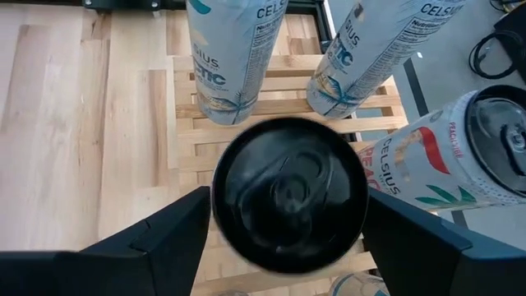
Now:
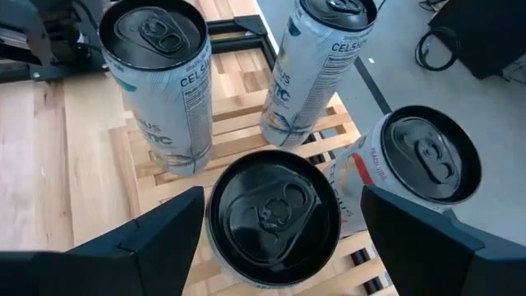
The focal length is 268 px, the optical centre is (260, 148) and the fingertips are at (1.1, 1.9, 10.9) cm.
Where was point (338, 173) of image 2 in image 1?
[394, 146]
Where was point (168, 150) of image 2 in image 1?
[217, 93]
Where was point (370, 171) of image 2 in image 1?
[441, 147]
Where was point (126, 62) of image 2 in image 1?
out of view
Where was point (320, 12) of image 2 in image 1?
out of view
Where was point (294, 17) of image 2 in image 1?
out of view
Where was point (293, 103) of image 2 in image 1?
[354, 69]
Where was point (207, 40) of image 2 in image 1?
out of view
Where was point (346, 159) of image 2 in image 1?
[409, 133]
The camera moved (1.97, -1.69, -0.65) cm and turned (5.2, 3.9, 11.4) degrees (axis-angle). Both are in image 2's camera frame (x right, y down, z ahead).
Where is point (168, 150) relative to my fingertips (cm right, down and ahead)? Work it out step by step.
In image 1: (217, 93)
Lens distortion: small
With the camera's turn undone = (217, 93) rotated by (-5.2, -3.9, -11.4) degrees = (191, 129)
Shift in x = 191 - 168 = 23 px
Pixels from centre = 191 - 260 = -69 px
Depth = (focal length · move right - pixels from centre · move ahead) / shift = (268 · 1.97 - (-69) · (-0.65)) / 23 = (527.96 - 44.85) / 23 = 483.11 / 23 = 21.0 cm
Right of the camera = (x - centre x) · depth / focal length = (168 - 260) · 21.0 / 268 = -7.2 cm
Down from the camera = (y - centre y) · depth / focal length = (150 - 148) · 21.0 / 268 = 0.2 cm
From the fingertips = (right, down, depth) - fingertips = (-7.2, 0.2, 21.0) - (1.1, 1.9, 10.9) = (-8.3, -1.7, 10.1) cm
Between the fingers? no
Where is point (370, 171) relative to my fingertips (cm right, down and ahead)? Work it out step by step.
In image 1: (441, 147)
Lens distortion: small
With the camera's turn undone = (441, 147) rotated by (-5.2, -3.9, -11.4) degrees = (414, 138)
Shift in x = 414 - 370 = 44 px
Pixels from centre = 414 - 260 = 154 px
Depth = (focal length · move right - pixels from centre · move ahead) / shift = (268 · 1.97 - 154 · (-0.65)) / 44 = (527.96 - (-100.1)) / 44 = 628.06 / 44 = 14.3 cm
Right of the camera = (x - centre x) · depth / focal length = (370 - 260) · 14.3 / 268 = 5.9 cm
Down from the camera = (y - centre y) · depth / focal length = (171 - 148) · 14.3 / 268 = 1.2 cm
From the fingertips = (right, down, depth) - fingertips = (5.9, 1.2, 14.3) - (1.1, 1.9, 10.9) = (4.8, -0.7, 3.4) cm
Between the fingers? no
